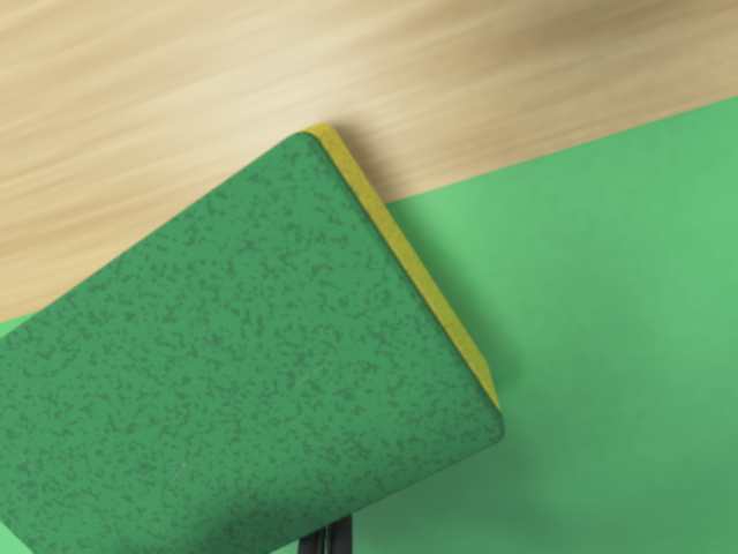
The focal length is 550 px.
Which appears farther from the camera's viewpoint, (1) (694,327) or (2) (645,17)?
(1) (694,327)

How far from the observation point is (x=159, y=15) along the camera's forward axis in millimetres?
119

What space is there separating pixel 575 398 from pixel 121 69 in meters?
0.13

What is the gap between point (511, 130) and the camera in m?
0.12

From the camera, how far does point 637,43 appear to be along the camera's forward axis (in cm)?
11.4

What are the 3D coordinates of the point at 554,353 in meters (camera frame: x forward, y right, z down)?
(0.139, 0.046, 0.019)

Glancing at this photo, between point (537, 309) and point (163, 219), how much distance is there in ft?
0.31

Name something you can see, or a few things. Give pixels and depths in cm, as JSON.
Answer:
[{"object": "sponge", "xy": [239, 373], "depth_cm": 11.3}]

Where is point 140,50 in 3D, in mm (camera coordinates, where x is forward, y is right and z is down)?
(122, -50, -50)

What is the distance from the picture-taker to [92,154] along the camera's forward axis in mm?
130

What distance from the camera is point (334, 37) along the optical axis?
0.387 feet

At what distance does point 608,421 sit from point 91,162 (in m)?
0.14

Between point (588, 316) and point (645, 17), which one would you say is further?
point (588, 316)

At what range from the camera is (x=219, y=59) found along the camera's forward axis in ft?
0.40

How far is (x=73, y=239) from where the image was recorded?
137 mm

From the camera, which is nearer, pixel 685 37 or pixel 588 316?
pixel 685 37

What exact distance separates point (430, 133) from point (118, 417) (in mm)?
92

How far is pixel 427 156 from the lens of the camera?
4.91 inches
